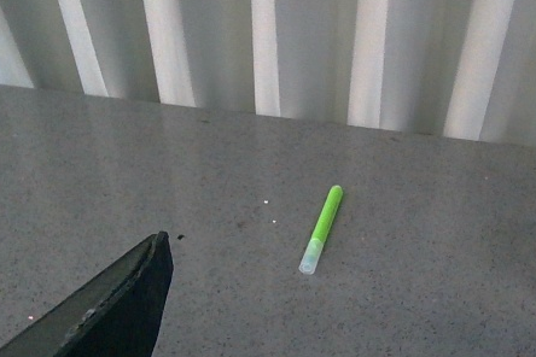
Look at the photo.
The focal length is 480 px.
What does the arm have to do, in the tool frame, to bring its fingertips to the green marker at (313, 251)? Left: 13 mm; down: 254 mm; forward: 288 mm
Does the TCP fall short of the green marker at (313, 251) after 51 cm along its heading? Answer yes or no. No
